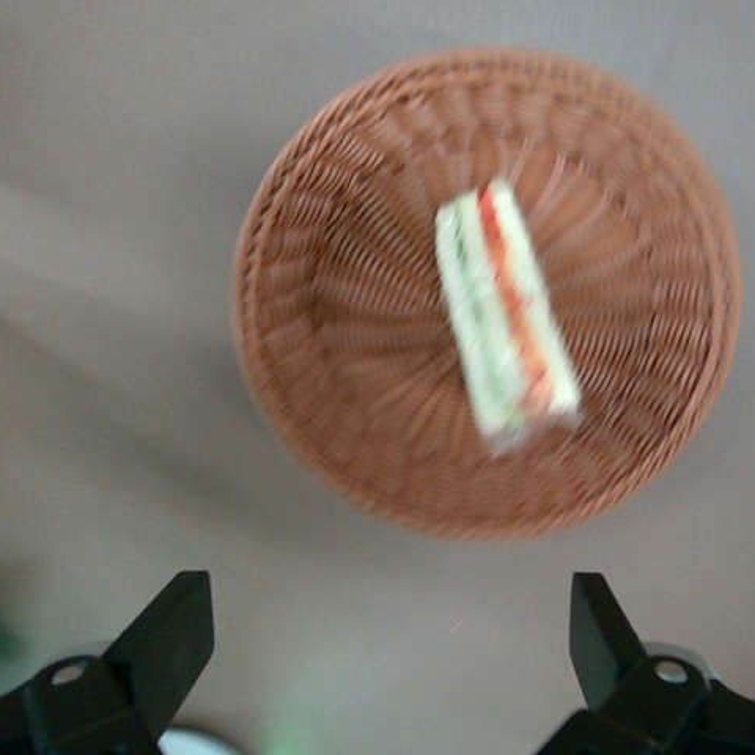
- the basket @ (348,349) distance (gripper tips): 10.5 in.
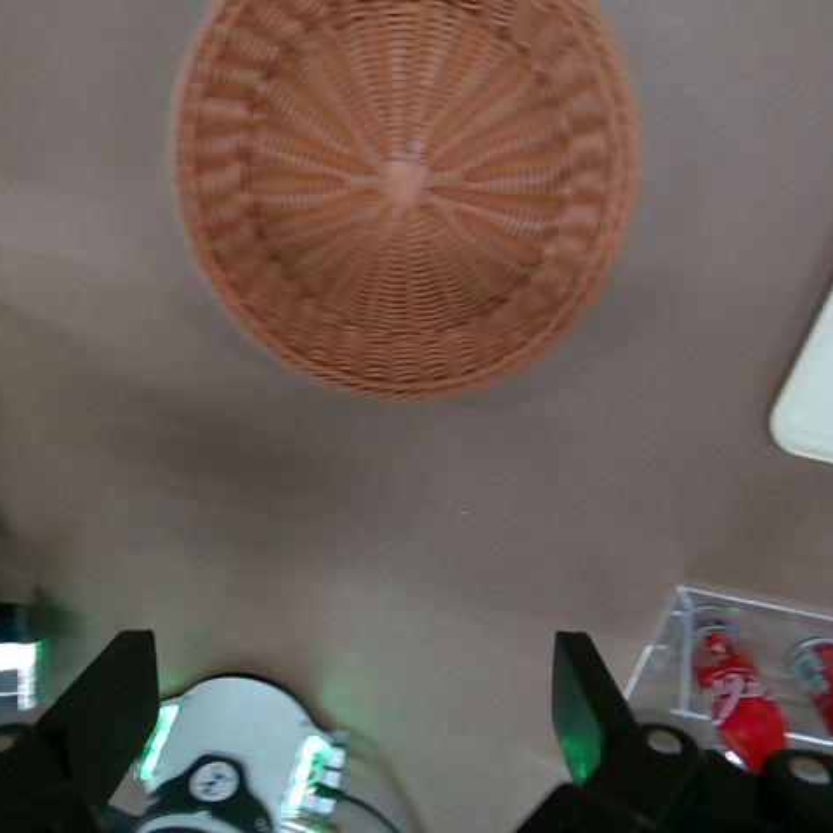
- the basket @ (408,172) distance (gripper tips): 14.8 in.
